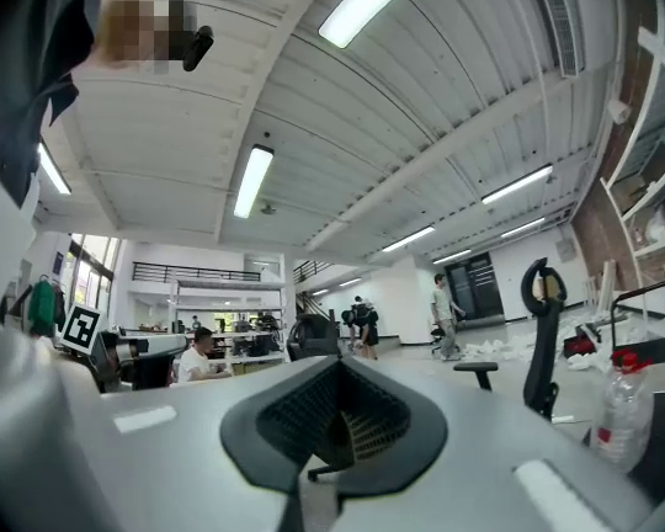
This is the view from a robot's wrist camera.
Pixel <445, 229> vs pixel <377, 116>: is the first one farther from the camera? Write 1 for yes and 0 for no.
1
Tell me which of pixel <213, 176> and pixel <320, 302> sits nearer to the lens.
pixel <213, 176>
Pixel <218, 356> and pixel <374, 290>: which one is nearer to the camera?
pixel <218, 356>
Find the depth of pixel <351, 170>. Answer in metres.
2.21 meters
